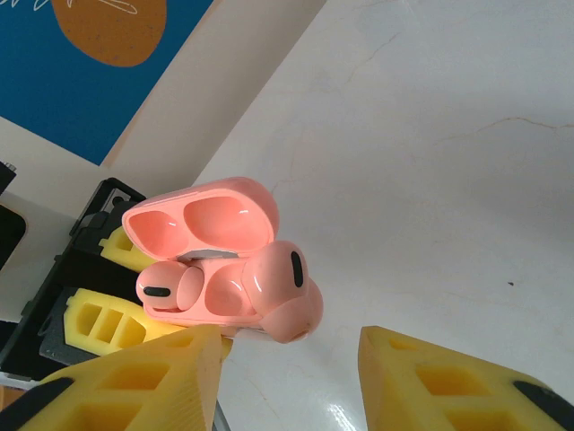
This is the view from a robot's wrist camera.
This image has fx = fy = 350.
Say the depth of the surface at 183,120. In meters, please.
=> 0.641
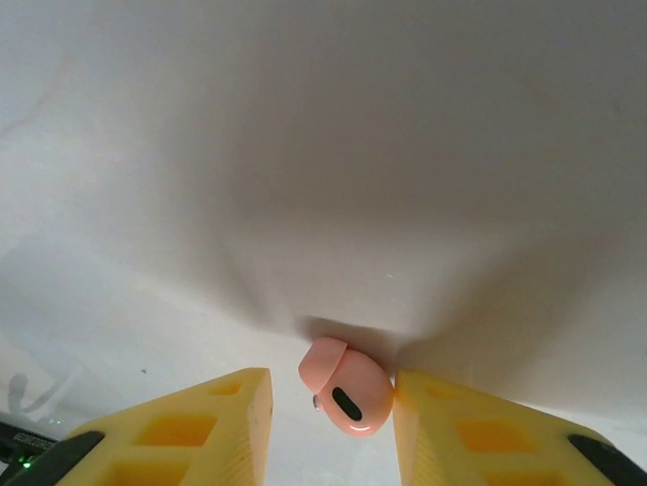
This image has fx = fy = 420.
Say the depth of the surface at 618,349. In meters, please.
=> 0.069
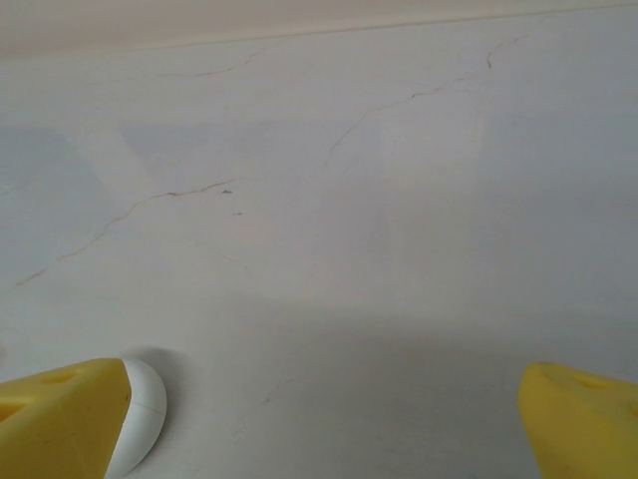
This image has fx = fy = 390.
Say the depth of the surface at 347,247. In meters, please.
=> 0.212
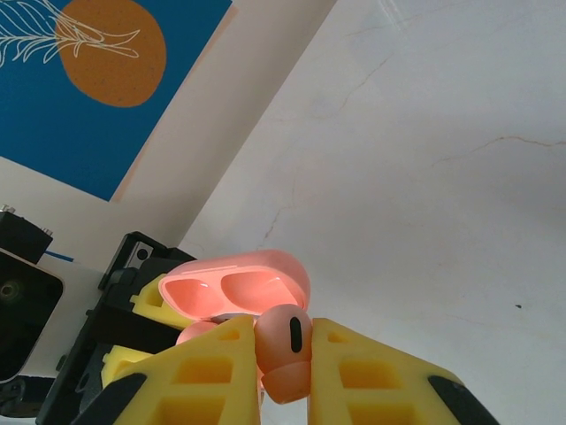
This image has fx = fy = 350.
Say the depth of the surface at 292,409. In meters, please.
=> 0.348
